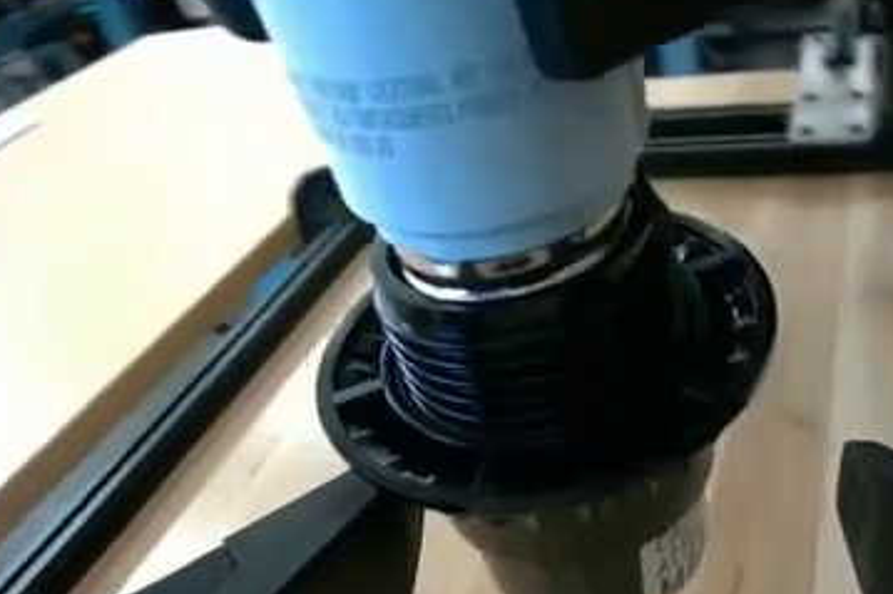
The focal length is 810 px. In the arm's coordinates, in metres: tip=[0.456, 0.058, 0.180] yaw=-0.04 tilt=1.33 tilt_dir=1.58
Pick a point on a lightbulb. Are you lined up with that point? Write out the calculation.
Lightbulb: pixel (431, 58)
Going straight down, the gripper lands: below the picture
Error right in the picture: about -0.008 m
Error up in the picture: about -0.017 m (as if seen from straight overhead; perspective puts the point's pixel above the landing spot)
Picture right, in the arm's axes = (cos(yaw), sin(yaw)) = (cos(-0.04), sin(-0.04)) = (0.999, -0.040)
Picture up, in the arm's axes = (-sin(yaw), cos(yaw)) = (0.040, 0.999)
Move = error right * picture right + error up * picture up = -0.008 * (0.999, -0.040) + (-0.017) * (0.040, 0.999) = (-0.009, -0.017) m
New position = tip + move = (0.456, 0.058) + (-0.009, -0.017) = (0.447, 0.041) m
Distance to move = sqrt((-0.009)^2 + (-0.017)^2) = 0.019 m
Lined up (within 0.02 m)? 0.019 < 0.02, so yes
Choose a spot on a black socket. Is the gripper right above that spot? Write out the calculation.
Black socket: pixel (545, 393)
Going straight down, the gripper lands: below the picture
Error right in the picture: about -0.007 m
Error up in the picture: about -0.016 m (as if seen from straight overhead; perspective puts the point's pixel above the landing spot)
Picture right, in the arm's axes = (cos(yaw), sin(yaw)) = (cos(-0.04), sin(-0.04)) = (0.999, -0.040)
Picture up, in the arm's axes = (-sin(yaw), cos(yaw)) = (0.040, 0.999)
Move = error right * picture right + error up * picture up = -0.007 * (0.999, -0.040) + (-0.016) * (0.040, 0.999) = (-0.008, -0.016) m
New position = tip + move = (0.456, 0.058) + (-0.008, -0.016) = (0.448, 0.042) m
Distance to move = sqrt((-0.008)^2 + (-0.016)^2) = 0.018 m
Lined up (within 0.02 m)? 0.018 < 0.02, so yes
